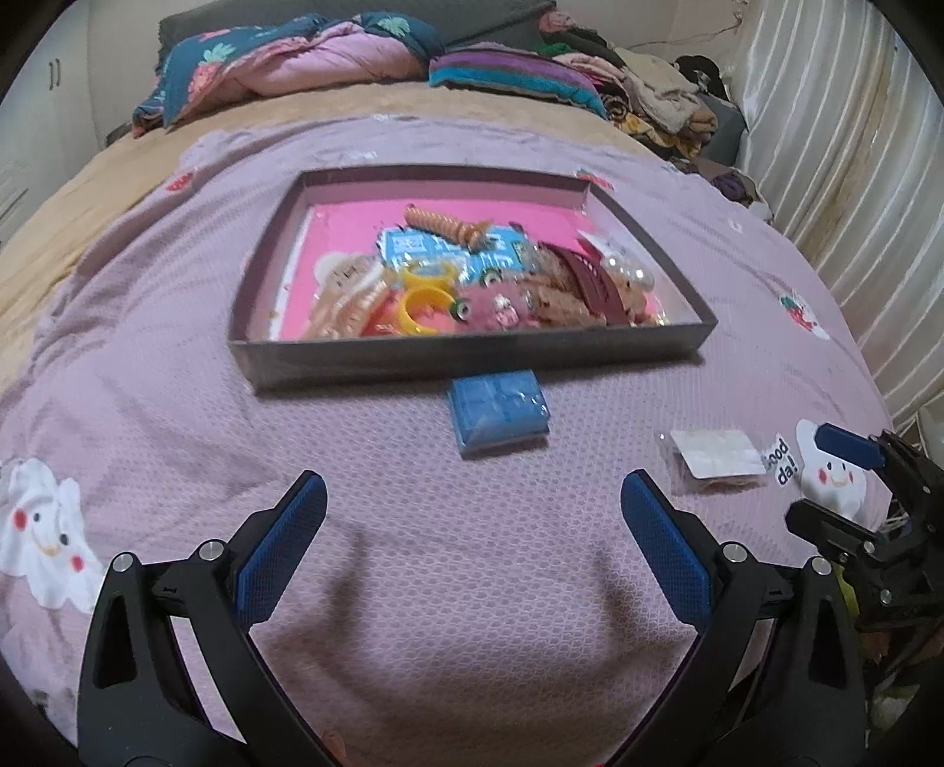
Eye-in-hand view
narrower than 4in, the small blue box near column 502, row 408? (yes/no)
Yes
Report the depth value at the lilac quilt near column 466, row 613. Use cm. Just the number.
12.5
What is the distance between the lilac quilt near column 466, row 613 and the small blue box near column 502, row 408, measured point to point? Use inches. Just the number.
3.6
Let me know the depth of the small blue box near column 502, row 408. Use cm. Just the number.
16.5
